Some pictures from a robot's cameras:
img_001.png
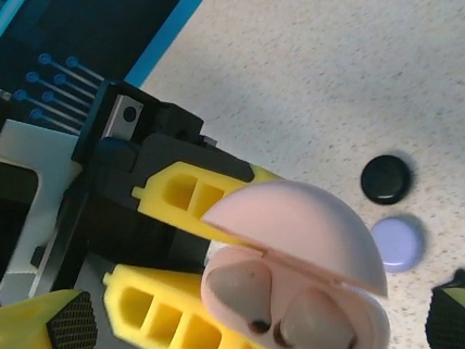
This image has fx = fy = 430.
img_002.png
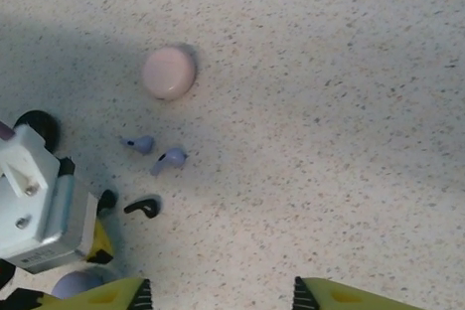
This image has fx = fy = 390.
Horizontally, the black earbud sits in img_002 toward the left.
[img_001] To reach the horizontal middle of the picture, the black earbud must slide left.
